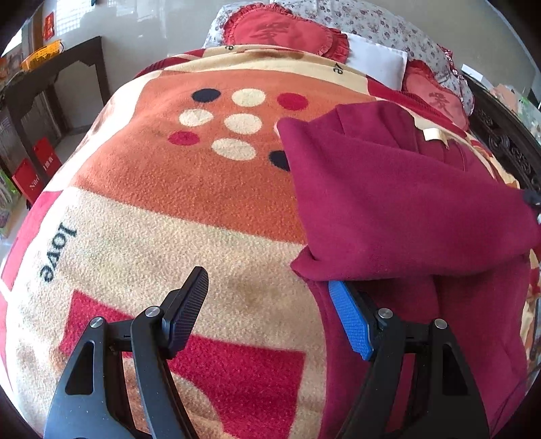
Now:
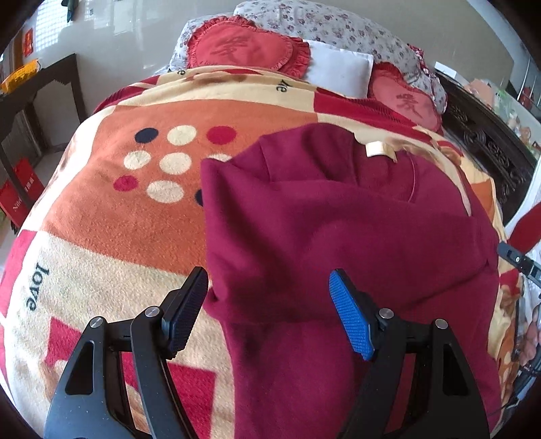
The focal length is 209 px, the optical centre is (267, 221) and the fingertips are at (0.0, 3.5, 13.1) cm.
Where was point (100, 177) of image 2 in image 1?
[150, 131]
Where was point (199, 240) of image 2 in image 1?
[279, 201]
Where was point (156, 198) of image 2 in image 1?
[224, 154]
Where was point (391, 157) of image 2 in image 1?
[445, 144]
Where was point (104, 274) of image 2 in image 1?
[157, 235]
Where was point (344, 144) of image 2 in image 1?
[409, 124]
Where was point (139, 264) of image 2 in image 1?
[206, 224]
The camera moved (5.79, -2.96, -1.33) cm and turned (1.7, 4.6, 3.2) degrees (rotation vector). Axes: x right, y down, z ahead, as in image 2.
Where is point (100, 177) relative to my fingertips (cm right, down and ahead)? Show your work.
In image 1: (150, 131)
Lens distortion: too large to triangulate
Depth ≈ 19.1 cm
Right of the camera ≈ -20.5 cm
Down from the camera ≈ -5.4 cm
Offset = (right, down, depth) − fingertips = (-20.5, -5.4, 19.1) − (0.0, 3.5, 13.1) = (-20.5, -8.9, 6.0) cm
Between the fingers? no
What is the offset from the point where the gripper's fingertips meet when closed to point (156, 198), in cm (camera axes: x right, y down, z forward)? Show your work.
In image 1: (224, 154)
Lens distortion: too large to triangulate
Depth ≈ 19.5 cm
Right of the camera ≈ -11.6 cm
Down from the camera ≈ -2.4 cm
Offset = (right, down, depth) − fingertips = (-11.6, -2.4, 19.5) − (0.0, 3.5, 13.1) = (-11.6, -5.9, 6.4) cm
Between the fingers? no
